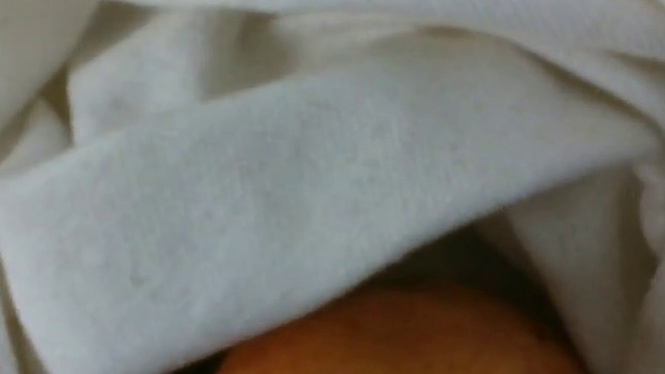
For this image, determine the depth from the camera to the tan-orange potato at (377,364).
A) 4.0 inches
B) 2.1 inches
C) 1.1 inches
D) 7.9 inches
A)
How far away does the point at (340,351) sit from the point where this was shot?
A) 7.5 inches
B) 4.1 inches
B)
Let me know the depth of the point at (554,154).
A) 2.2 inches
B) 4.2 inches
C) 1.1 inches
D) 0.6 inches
B)
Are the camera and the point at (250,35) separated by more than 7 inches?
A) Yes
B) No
B)
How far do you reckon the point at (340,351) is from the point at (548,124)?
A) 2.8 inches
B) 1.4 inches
B)
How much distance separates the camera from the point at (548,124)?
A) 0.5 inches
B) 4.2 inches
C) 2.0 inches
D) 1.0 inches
B)
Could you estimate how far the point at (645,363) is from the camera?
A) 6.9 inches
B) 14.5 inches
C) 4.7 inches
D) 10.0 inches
C)
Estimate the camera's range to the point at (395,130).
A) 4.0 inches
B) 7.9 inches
A)
